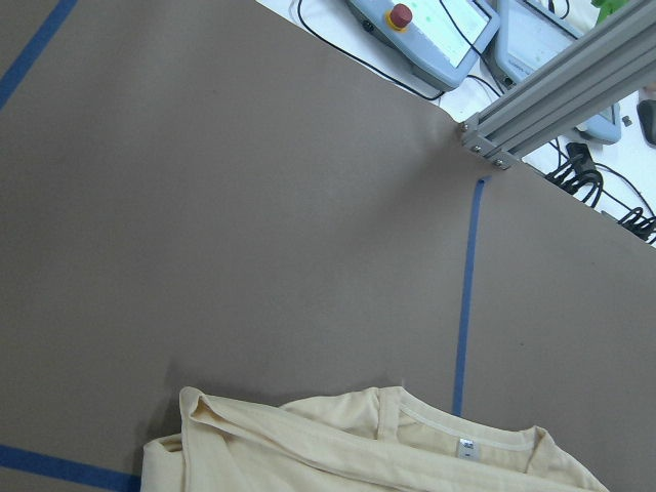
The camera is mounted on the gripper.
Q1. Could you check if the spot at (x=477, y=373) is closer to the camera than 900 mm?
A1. Yep.

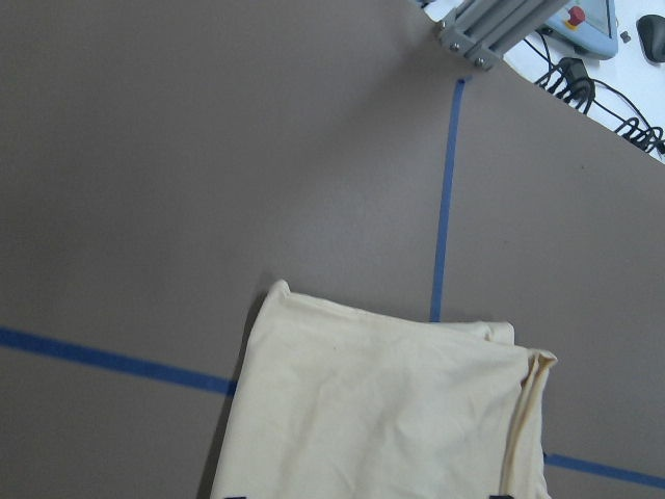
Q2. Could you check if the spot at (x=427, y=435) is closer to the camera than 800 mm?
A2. Yep.

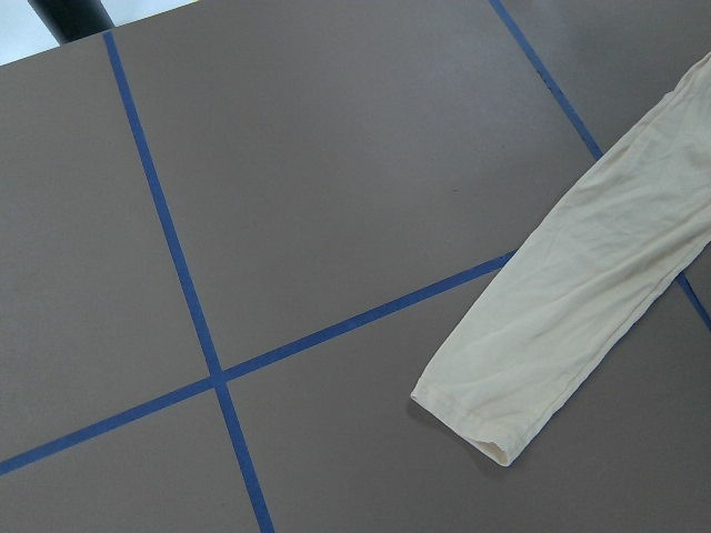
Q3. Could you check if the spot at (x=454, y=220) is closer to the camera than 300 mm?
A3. Nope.

